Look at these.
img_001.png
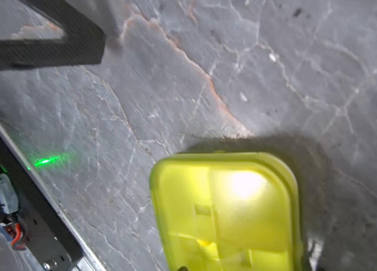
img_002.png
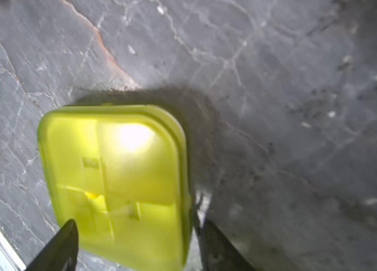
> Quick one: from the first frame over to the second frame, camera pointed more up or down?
down
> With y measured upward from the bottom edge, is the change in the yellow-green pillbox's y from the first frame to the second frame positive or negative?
positive
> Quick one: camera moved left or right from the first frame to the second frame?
right
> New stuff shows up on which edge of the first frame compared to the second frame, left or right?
left
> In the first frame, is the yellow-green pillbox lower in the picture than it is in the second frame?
yes
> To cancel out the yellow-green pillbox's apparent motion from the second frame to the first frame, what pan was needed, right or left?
right
